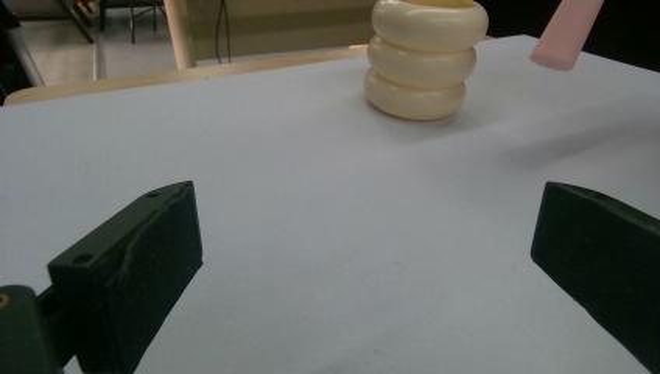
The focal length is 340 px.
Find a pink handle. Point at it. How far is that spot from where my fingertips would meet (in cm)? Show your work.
Where the fingertips would meet: pixel (360, 193), depth: about 11.2 cm
Pink handle: pixel (559, 44), depth: about 24.4 cm
Ahead = object depth - fingertip depth = 24.4 - 11.2 = 13.2 cm
Right of the fingertips: about 15.7 cm
Down from the fingertips: about -10.6 cm
Straight-line distance = sqrt(ahead^2 + right^2 + down^2) = sqrt(13.2^2 + 15.7^2 + (-10.6)^2) = 23.1 cm
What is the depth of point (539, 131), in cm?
33.1
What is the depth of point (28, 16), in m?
2.549
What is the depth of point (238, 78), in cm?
39.1
